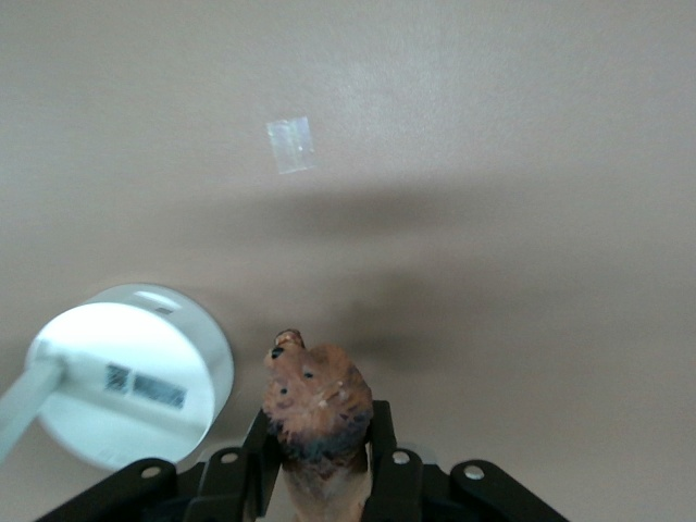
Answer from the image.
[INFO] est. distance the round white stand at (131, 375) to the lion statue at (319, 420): 7.5 inches.
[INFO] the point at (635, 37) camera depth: 8.9 inches.
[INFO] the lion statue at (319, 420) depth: 4.9 inches.
